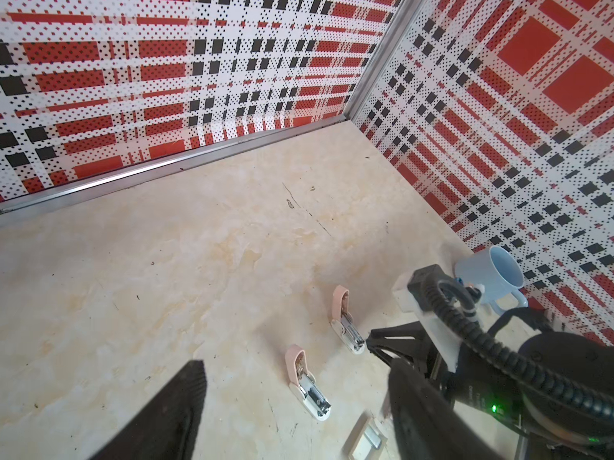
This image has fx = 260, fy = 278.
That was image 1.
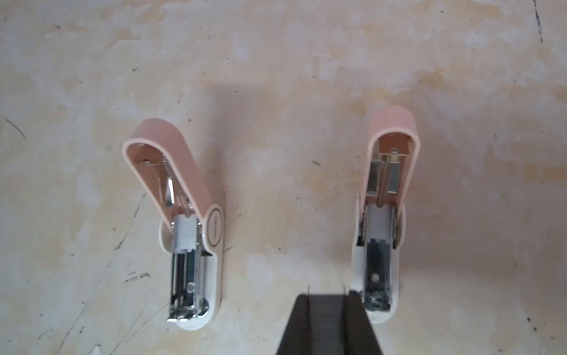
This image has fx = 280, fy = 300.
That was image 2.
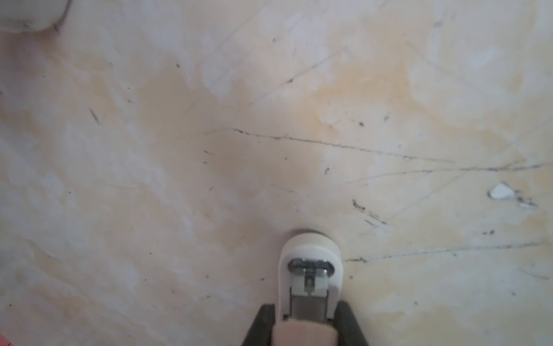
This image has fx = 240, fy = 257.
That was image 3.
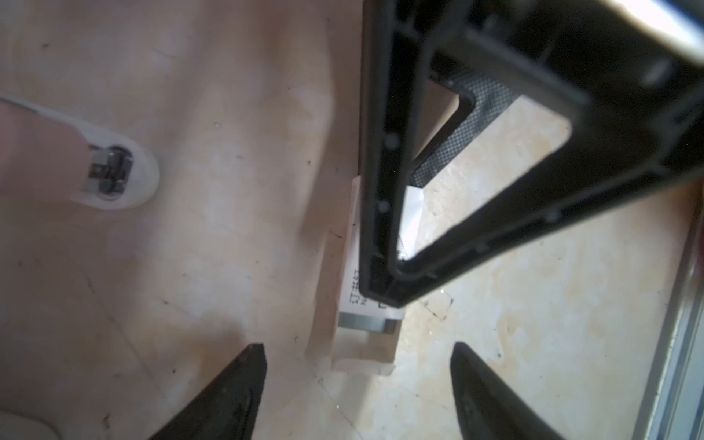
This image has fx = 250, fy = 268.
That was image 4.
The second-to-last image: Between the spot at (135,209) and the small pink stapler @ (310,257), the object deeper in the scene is the spot at (135,209).
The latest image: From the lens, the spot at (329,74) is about 11 cm away.
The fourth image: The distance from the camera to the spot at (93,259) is 10 cm.
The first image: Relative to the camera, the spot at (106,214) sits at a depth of 38 cm.
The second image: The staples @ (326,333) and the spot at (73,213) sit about 20 cm from each other.
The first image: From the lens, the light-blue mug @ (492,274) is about 54 cm away.
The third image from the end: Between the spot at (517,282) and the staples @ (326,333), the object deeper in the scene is the spot at (517,282).
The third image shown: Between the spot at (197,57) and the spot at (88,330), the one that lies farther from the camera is the spot at (88,330).
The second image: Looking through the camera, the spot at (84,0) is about 24 cm away.
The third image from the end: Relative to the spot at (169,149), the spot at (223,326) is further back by 5 cm.
